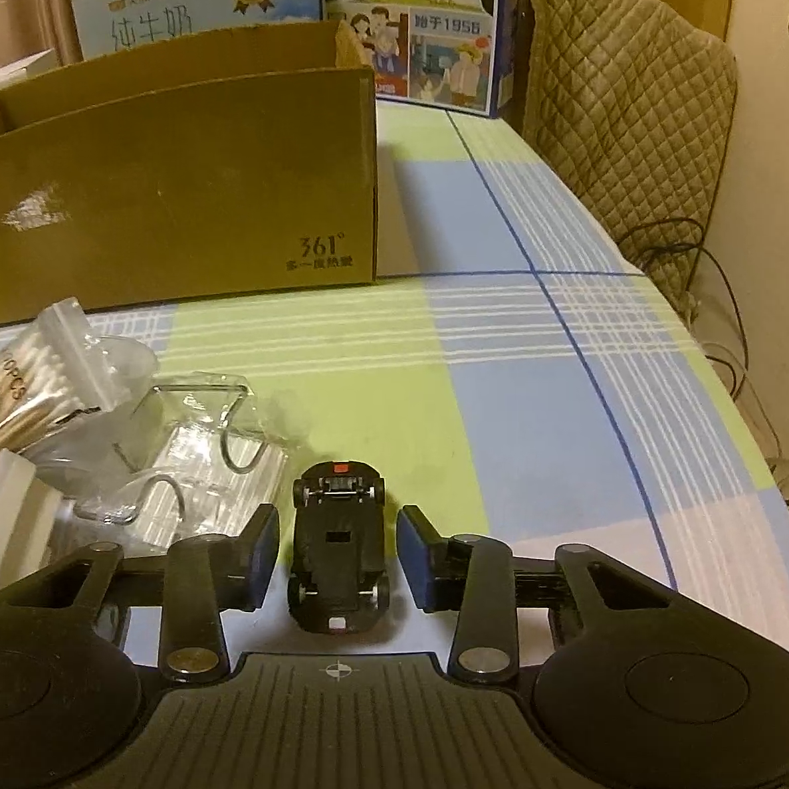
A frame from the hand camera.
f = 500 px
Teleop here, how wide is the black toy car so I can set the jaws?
2.7 cm

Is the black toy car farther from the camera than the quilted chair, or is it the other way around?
The quilted chair

